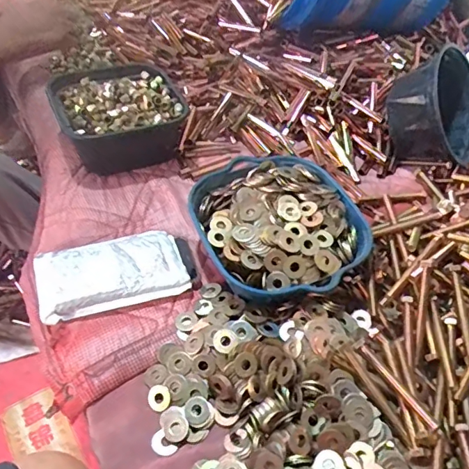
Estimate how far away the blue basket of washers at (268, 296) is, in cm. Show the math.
Edges: (194, 228), (370, 228)
True span ≈ 20.7 cm
Span in the image = 370 - 194 = 176 px
Focal length ≈ 480 px
Depth = focal length · true span / span in the image = 480 · 20.7 / 176 = 56.5 cm
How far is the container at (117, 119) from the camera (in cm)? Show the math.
Edges: (51, 107), (189, 107)
True span ≈ 19.9 cm
Span in the image = 189 - 51 = 138 px
Depth = focal length · true span / span in the image = 480 · 19.9 / 138 = 69.2 cm
